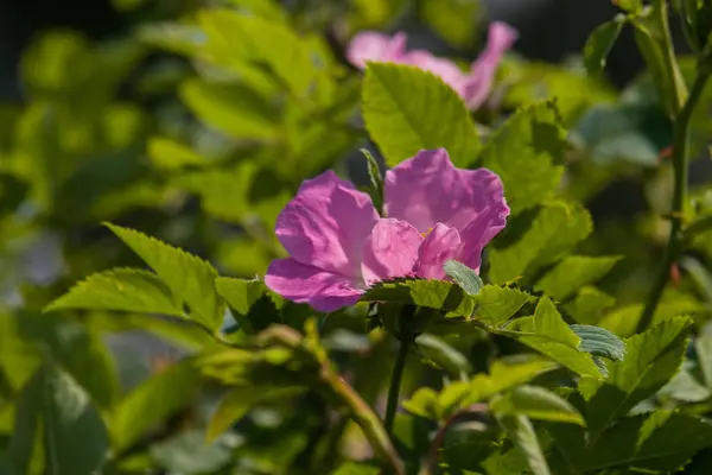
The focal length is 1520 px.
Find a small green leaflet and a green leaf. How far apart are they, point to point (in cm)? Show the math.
Small green leaflet: pixel (121, 293), depth: about 30.8 cm
Green leaf: pixel (476, 387), depth: about 28.0 cm
Gap across the image: about 7.2 cm
Depth gap = 30.8 - 28.0 = 2.8 cm
Straight-line distance = sqrt(gap across the image^2 + depth gap^2) = sqrt(7.2^2 + 2.8^2) = 7.7 cm
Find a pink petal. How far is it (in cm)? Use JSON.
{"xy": [444, 194], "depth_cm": 30.6}
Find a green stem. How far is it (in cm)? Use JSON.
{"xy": [676, 198], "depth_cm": 34.3}
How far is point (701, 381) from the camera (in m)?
0.34
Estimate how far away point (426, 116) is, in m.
0.32
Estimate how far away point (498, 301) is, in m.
0.28
